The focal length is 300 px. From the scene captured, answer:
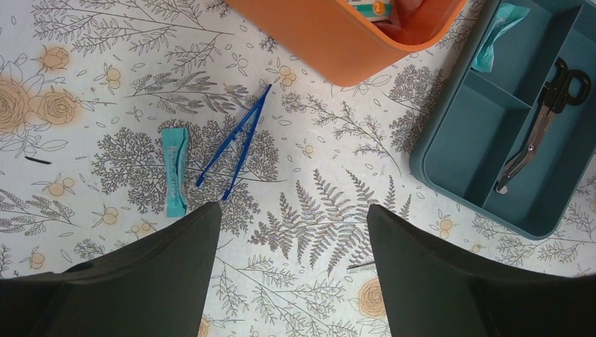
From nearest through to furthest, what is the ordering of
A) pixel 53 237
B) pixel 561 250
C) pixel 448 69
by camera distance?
1. pixel 53 237
2. pixel 448 69
3. pixel 561 250

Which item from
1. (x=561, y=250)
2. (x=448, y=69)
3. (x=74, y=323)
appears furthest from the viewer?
(x=561, y=250)

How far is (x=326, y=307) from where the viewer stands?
0.287m

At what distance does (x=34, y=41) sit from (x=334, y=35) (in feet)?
0.789

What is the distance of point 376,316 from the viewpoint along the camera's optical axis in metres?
0.295

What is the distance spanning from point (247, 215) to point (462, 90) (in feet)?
0.766

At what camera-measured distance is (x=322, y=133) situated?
10.79 inches

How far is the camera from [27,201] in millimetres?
246

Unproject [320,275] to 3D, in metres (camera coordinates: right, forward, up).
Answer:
(0.020, 0.284, -0.098)

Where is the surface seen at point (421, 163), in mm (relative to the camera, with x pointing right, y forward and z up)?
(103, 256, 7)

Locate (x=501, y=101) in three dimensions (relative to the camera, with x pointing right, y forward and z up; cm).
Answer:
(19.2, 28.4, 6.7)

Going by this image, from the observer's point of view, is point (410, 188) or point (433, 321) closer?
point (433, 321)

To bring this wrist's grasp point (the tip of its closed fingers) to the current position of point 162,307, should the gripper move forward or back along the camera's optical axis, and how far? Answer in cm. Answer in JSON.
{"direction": "back", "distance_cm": 6.3}

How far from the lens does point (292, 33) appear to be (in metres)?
0.216

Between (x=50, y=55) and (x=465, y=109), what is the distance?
0.363 meters

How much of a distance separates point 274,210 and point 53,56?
0.720 ft

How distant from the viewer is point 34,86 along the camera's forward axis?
240mm

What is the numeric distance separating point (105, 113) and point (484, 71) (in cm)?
33.6

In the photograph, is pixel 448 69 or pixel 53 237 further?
pixel 448 69

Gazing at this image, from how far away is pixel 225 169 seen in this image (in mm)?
265

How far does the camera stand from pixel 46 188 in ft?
0.810

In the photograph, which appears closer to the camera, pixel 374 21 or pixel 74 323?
pixel 74 323

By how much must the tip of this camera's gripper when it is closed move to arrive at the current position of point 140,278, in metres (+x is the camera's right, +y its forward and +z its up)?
(-0.037, -0.075, -0.008)

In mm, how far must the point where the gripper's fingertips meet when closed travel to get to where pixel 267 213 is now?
128

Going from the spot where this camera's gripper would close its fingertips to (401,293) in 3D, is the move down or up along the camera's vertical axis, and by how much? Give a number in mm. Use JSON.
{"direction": "down", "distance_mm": 23}

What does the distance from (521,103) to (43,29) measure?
0.410m

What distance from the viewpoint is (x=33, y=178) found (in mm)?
245
